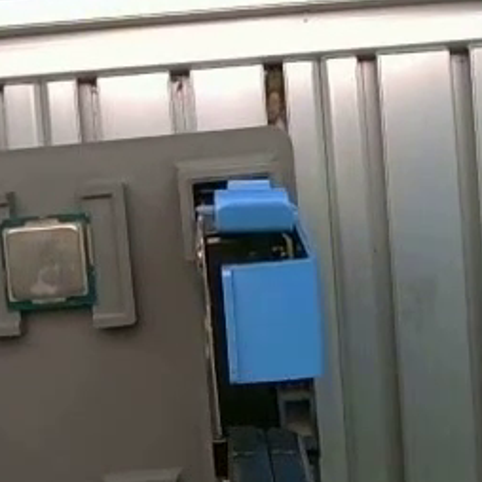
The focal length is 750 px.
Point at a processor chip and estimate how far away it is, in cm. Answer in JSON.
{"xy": [46, 251], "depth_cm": 30.1}
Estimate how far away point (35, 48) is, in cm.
32.1
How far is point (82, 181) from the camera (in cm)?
31.1
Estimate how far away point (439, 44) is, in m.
0.322
